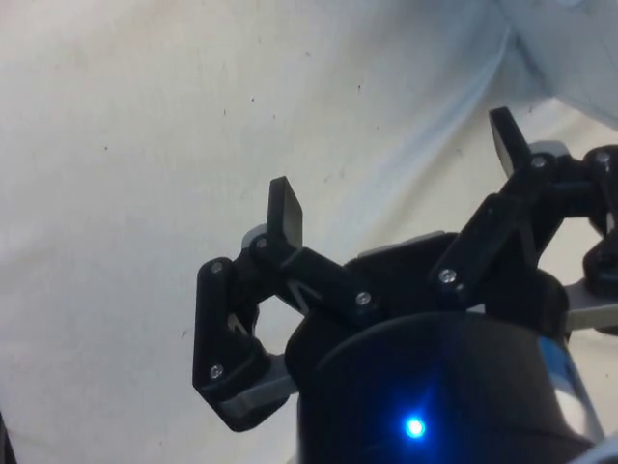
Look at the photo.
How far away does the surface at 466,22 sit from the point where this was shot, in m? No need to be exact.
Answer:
0.53 m
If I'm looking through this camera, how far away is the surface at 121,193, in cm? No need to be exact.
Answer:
57 cm
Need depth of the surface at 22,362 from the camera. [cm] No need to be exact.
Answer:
65 cm
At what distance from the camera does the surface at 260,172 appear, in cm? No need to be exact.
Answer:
58 cm
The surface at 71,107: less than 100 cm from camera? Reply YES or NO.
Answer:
YES
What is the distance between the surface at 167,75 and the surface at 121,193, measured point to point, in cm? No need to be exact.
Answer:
12 cm
